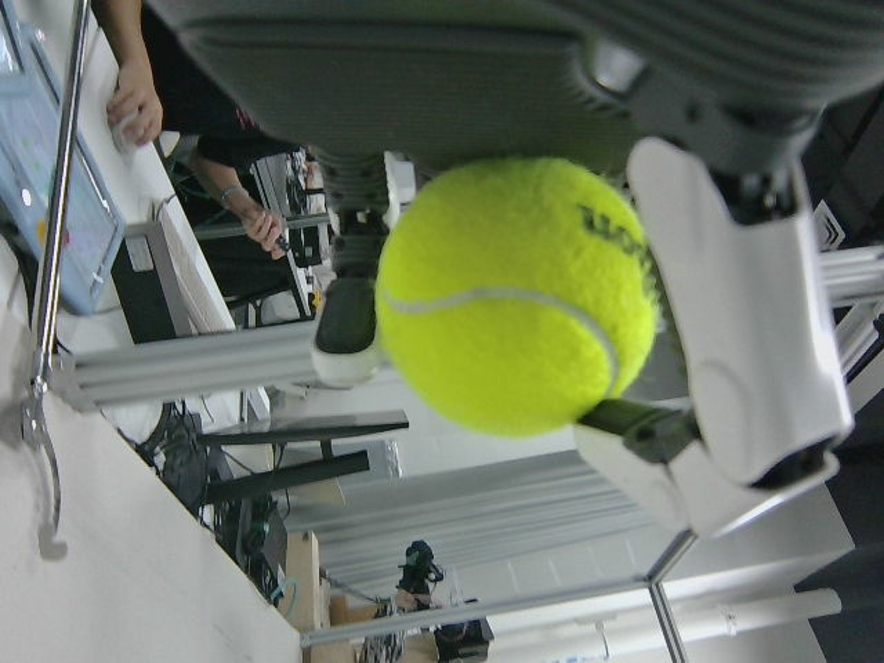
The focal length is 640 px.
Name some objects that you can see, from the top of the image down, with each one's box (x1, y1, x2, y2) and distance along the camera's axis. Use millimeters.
metal hook rod: [22, 0, 88, 535]; 585 mm
metal hook rod: [645, 530, 698, 663]; 1412 mm

